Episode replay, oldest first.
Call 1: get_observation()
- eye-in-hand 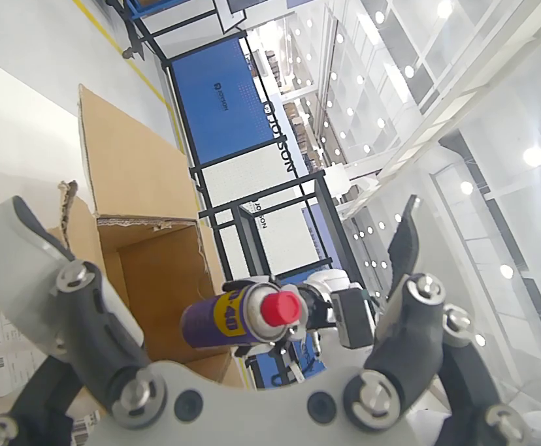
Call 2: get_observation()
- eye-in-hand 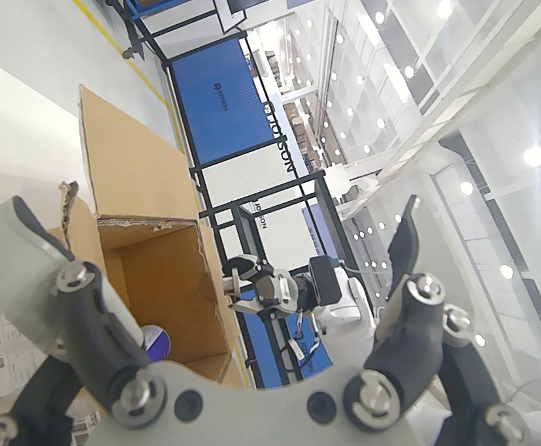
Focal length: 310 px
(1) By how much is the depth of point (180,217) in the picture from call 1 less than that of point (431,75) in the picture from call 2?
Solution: 4.012 meters
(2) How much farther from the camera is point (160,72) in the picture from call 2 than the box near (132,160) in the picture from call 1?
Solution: 3.120 meters
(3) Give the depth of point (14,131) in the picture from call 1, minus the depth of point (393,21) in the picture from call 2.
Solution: -3.905 meters
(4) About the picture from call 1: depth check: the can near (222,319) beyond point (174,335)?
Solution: no
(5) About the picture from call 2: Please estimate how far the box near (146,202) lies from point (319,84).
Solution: 5.095 meters
